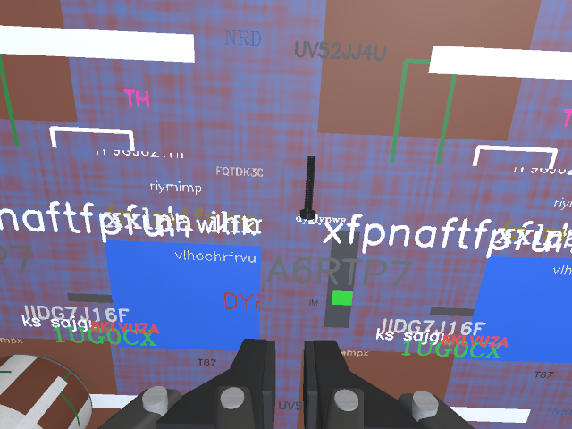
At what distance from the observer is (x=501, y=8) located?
0.136 metres

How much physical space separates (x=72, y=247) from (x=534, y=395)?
0.891 feet

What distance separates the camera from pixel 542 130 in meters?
0.151

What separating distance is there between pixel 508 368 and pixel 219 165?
0.197m

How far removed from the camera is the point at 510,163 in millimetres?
156

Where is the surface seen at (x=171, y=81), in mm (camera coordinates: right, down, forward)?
(-50, -57, 146)

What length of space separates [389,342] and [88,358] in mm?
171

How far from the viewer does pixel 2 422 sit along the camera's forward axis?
15.2 cm

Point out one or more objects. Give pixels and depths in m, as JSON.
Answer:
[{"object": "bolt", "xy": [309, 190], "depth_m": 0.155}]

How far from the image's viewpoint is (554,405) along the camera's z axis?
20.1 cm

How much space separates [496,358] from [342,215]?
0.411 feet

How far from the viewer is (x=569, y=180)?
0.158 metres

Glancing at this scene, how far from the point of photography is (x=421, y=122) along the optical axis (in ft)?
0.494

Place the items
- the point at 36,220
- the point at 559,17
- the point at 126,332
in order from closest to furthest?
the point at 559,17
the point at 36,220
the point at 126,332

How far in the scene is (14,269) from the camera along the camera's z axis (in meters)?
0.174

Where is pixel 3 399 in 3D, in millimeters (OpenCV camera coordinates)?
(-134, 88, 160)

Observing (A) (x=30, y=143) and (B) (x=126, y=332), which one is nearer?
(A) (x=30, y=143)
